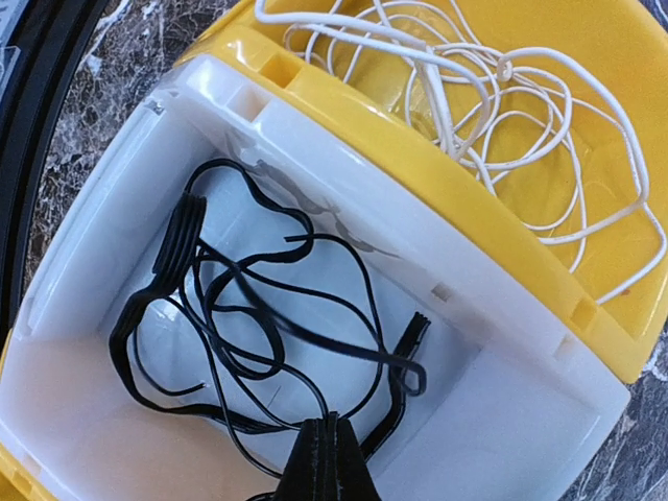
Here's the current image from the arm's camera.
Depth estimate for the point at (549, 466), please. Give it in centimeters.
around 7.1 cm

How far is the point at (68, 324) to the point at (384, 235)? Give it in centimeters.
around 12.2 cm

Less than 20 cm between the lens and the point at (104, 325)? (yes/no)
yes

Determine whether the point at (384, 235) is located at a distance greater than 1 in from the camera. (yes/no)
yes

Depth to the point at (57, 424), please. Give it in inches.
around 3.1 in

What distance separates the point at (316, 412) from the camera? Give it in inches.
around 5.6 in

